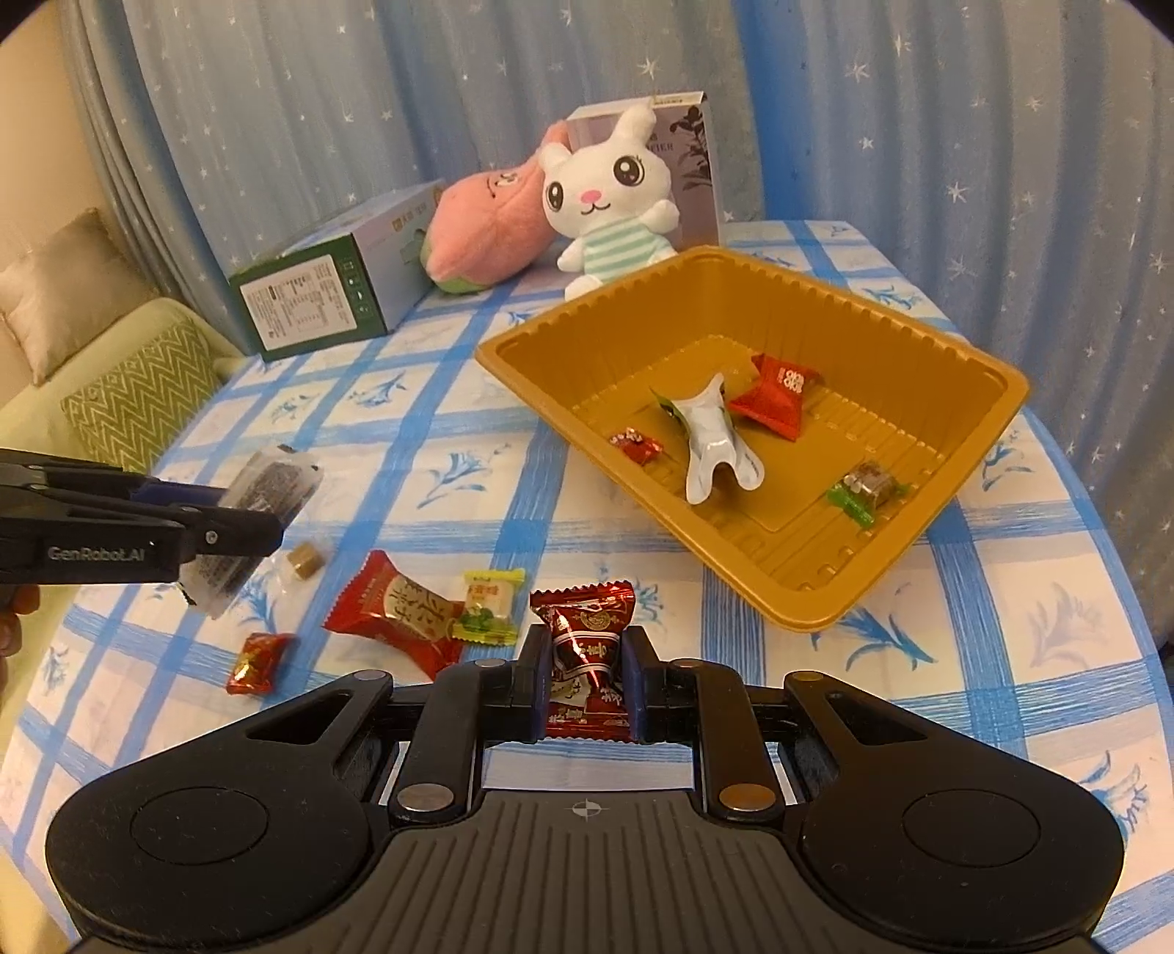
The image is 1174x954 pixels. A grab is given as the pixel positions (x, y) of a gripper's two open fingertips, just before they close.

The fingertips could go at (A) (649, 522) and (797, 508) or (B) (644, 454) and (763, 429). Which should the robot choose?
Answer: B

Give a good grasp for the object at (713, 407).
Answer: [[646, 461], [772, 443]]

